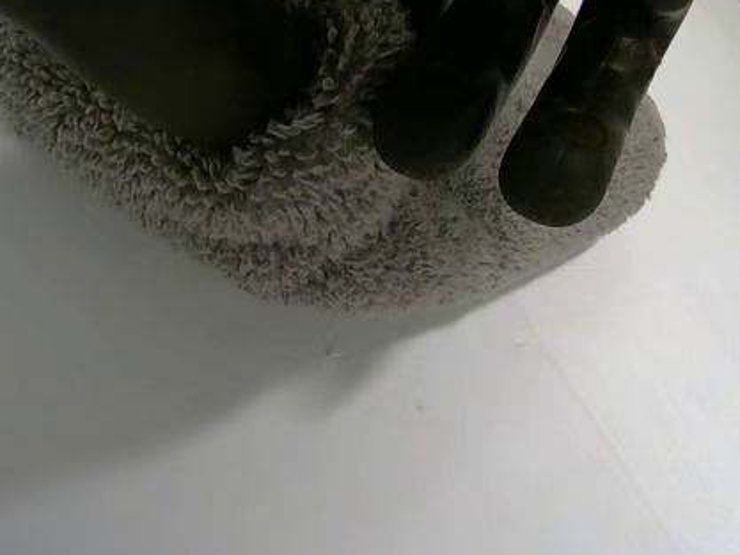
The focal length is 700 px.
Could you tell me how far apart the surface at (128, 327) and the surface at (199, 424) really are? A straight line from the surface at (128, 327) to the surface at (199, 424) would be 2.2 cm long.
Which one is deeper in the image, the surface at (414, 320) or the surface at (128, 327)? Between the surface at (414, 320) and the surface at (128, 327), the one that lies farther from the camera is the surface at (414, 320).
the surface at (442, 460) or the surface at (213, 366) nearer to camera For the surface at (442, 460) versus the surface at (213, 366), closer to the camera is the surface at (213, 366).
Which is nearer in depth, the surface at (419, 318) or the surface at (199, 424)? Between the surface at (419, 318) and the surface at (199, 424), the one closer to the camera is the surface at (199, 424).
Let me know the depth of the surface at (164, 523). Seen from the camera, the surface at (164, 523) lies at a depth of 11.7 cm.
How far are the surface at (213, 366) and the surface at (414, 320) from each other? The distance from the surface at (213, 366) to the surface at (414, 320) is 5.6 cm.
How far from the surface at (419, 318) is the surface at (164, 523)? Measured in 3D, the distance from the surface at (164, 523) to the surface at (419, 318) is 7.9 cm.
